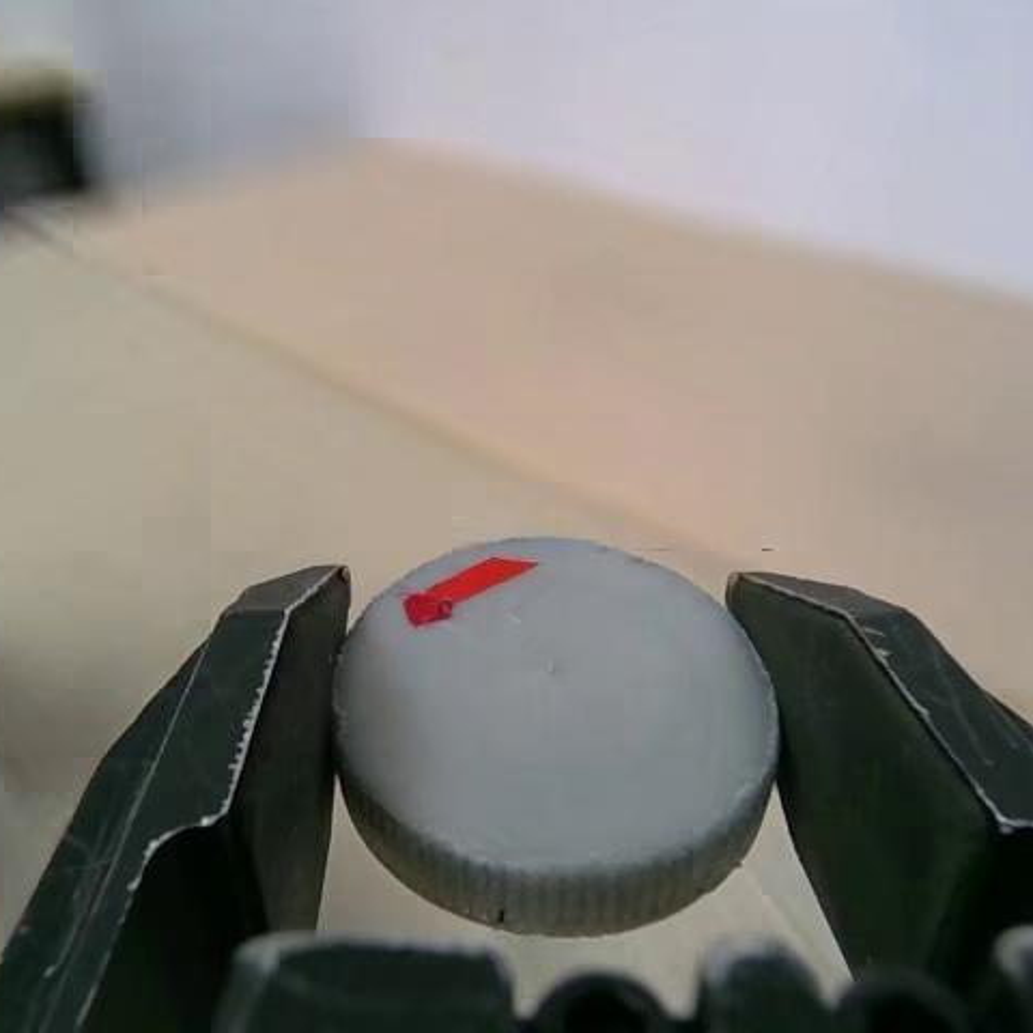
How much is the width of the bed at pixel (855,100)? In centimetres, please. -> Bed not visible
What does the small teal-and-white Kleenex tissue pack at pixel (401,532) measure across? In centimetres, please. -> Not visible
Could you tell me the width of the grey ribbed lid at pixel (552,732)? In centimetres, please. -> 4.3
